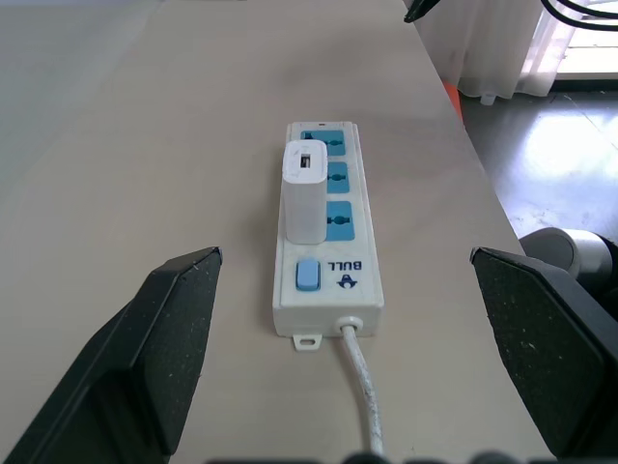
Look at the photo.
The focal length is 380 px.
(1) Ignoring how they appear in the image, which is smaller: the white charger or the blue switch?
Solution: the blue switch
(2) To move the white charger located at 304,189 onto the spot where the blue switch located at 306,275 is, which way and how far in camera left/right, up/down and forward/back? Give it in inches.
Solution: 0.0 inches right, 1.7 inches down and 0.4 inches forward
